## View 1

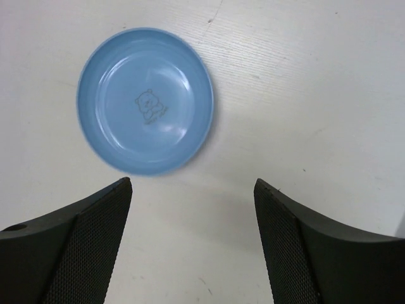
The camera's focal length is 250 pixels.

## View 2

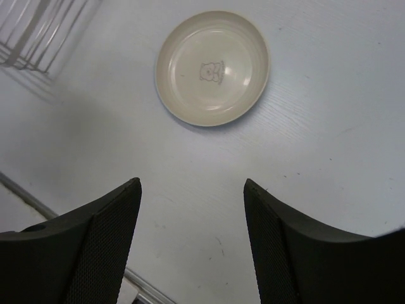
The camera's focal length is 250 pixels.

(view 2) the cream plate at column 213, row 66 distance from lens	45 centimetres
